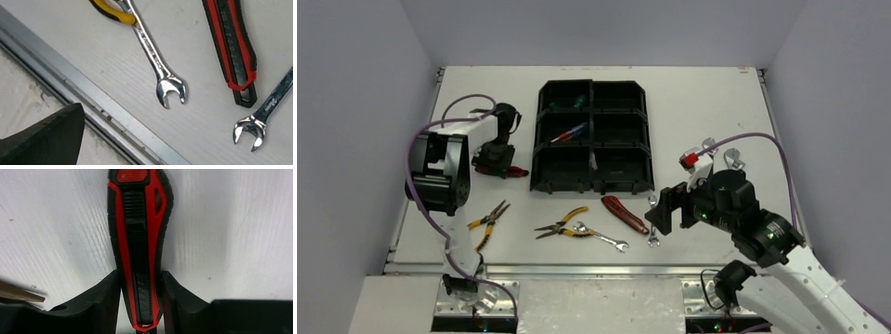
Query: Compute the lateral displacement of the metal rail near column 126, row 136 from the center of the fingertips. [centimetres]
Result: It's 6 cm to the left.
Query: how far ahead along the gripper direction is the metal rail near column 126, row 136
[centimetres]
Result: 10 cm more.
